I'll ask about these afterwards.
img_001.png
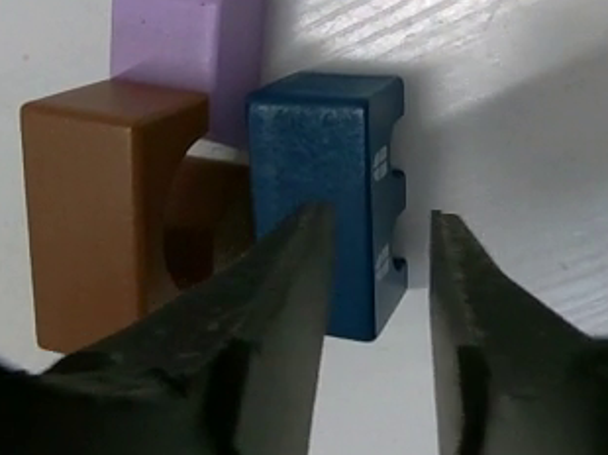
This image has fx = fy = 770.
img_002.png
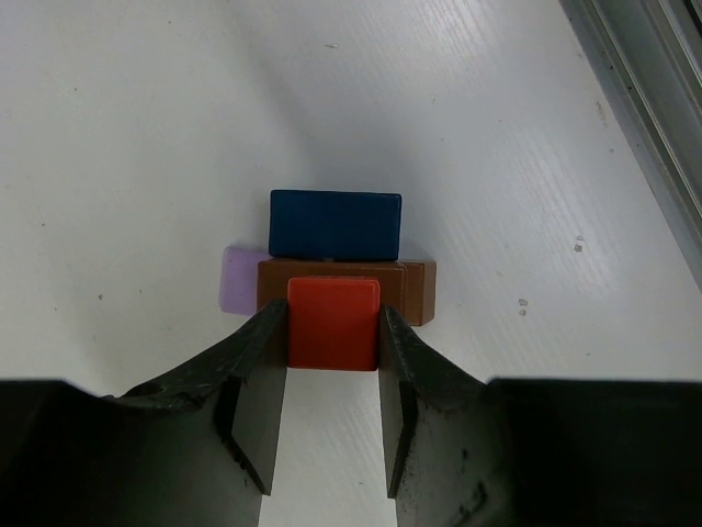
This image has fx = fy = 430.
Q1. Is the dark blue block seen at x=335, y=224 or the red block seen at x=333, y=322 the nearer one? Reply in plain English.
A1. Between the dark blue block seen at x=335, y=224 and the red block seen at x=333, y=322, the lens is nearest to the red block.

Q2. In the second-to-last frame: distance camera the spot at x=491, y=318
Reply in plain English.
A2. The spot at x=491, y=318 has a depth from the camera of 3.5 inches.

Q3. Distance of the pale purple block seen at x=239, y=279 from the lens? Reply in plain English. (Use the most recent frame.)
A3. The pale purple block seen at x=239, y=279 lies at roughly 8.1 inches from the camera.

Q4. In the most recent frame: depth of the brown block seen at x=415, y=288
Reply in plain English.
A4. The brown block seen at x=415, y=288 sits 7.6 inches from the camera.

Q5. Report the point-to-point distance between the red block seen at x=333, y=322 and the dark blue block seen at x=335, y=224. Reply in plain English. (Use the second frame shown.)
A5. The real-world distance between the red block seen at x=333, y=322 and the dark blue block seen at x=335, y=224 is approximately 2.6 inches.

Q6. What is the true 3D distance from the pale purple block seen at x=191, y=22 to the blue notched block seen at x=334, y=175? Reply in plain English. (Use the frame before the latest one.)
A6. Measured point to point, the pale purple block seen at x=191, y=22 and the blue notched block seen at x=334, y=175 are 1.9 inches apart.

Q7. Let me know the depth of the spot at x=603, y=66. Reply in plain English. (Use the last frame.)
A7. Measured from the camera, the spot at x=603, y=66 is 8.4 inches away.

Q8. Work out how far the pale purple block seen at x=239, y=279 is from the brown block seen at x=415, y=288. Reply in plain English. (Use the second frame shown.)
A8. The real-world distance between the pale purple block seen at x=239, y=279 and the brown block seen at x=415, y=288 is approximately 3.2 inches.

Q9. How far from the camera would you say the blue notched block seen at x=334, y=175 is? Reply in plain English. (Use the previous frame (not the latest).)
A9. The camera is separated from the blue notched block seen at x=334, y=175 by 6.9 inches.

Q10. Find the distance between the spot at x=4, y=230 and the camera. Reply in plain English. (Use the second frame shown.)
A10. The depth of the spot at x=4, y=230 is 9.0 inches.

